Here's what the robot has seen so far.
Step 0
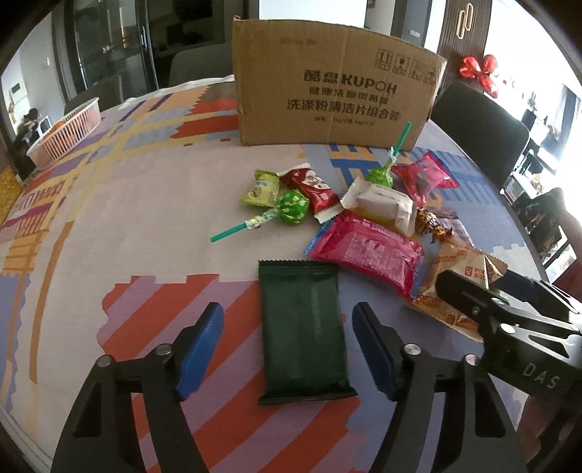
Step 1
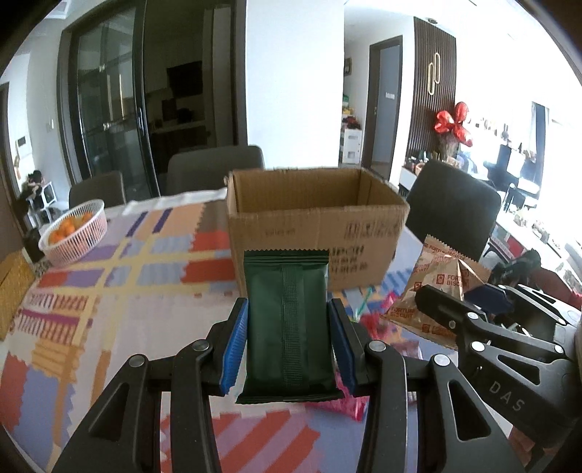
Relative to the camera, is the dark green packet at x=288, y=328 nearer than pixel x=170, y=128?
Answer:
Yes.
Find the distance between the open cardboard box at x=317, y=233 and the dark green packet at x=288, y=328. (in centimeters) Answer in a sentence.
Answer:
The 3D distance between the open cardboard box at x=317, y=233 and the dark green packet at x=288, y=328 comes to 16.3cm.
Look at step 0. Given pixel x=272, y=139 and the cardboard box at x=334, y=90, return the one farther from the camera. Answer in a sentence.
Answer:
Measured from the camera, the farther of pixel x=272, y=139 and the cardboard box at x=334, y=90 is pixel x=272, y=139.
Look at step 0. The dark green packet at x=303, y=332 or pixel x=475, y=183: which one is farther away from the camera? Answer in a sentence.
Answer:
Of the dark green packet at x=303, y=332 and pixel x=475, y=183, the more distant from the viewpoint is pixel x=475, y=183.
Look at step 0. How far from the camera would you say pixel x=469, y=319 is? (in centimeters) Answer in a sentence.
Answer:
The picture puts pixel x=469, y=319 at a depth of 10.5cm.
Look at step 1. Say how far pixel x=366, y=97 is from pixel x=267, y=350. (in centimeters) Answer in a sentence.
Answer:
Measured point to point, pixel x=366, y=97 and pixel x=267, y=350 are 378.1cm apart.
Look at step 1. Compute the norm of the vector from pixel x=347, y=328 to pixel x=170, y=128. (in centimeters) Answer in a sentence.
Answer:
The real-world distance between pixel x=347, y=328 and pixel x=170, y=128 is approximately 362.0cm.
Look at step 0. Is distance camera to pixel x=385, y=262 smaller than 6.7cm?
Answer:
No.
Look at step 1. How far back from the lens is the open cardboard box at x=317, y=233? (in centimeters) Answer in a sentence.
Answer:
The distance from the camera to the open cardboard box at x=317, y=233 is 25.9cm.
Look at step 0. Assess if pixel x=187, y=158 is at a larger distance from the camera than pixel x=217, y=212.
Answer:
Yes.
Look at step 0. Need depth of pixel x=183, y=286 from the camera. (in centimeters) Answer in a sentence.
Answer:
By my estimate, pixel x=183, y=286 is 14.3cm from the camera.
